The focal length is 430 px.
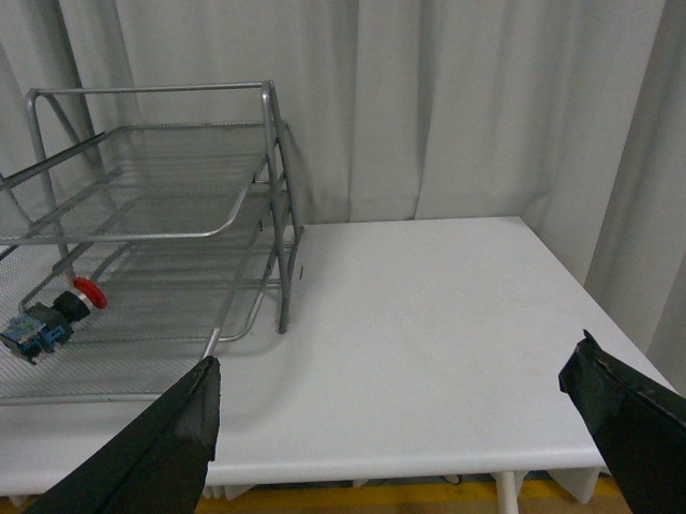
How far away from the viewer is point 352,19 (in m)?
0.58

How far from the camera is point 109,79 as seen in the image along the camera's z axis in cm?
59.7

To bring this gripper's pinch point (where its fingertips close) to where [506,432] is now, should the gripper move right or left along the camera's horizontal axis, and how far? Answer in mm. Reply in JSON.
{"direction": "right", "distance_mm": 140}

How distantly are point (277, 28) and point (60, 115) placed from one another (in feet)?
1.01

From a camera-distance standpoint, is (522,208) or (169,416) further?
(522,208)

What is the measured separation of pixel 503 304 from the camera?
0.55 m

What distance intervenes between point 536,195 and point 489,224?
96 millimetres

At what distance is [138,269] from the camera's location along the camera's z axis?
0.64 meters

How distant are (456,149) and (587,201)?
22.1 centimetres

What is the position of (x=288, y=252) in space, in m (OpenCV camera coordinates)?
(-0.084, -0.015, 0.659)

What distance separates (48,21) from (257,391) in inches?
22.25

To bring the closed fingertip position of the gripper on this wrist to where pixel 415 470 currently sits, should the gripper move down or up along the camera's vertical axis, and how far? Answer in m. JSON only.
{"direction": "down", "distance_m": 0.154}

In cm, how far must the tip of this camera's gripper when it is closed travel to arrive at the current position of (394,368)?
37.2

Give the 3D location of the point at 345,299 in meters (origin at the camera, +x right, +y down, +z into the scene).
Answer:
(0.003, 0.049, 0.570)

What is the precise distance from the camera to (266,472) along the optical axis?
358 millimetres

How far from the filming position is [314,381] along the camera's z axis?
1.458 ft

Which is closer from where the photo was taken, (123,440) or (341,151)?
(123,440)

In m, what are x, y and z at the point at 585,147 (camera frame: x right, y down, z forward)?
(0.367, -0.175, 0.642)

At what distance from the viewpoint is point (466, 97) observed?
639 millimetres

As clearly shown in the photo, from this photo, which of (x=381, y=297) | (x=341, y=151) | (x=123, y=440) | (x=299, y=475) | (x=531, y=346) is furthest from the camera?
(x=341, y=151)

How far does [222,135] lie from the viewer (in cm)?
64.5

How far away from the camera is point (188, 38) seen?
22.66 inches

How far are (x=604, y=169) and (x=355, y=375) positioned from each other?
49.3 centimetres

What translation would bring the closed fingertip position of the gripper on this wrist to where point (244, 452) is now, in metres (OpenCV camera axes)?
(-0.095, 0.146, 0.274)

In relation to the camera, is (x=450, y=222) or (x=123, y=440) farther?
(x=450, y=222)

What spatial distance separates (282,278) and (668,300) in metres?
0.65

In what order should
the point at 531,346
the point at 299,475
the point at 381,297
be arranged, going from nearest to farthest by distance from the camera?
the point at 299,475 → the point at 531,346 → the point at 381,297
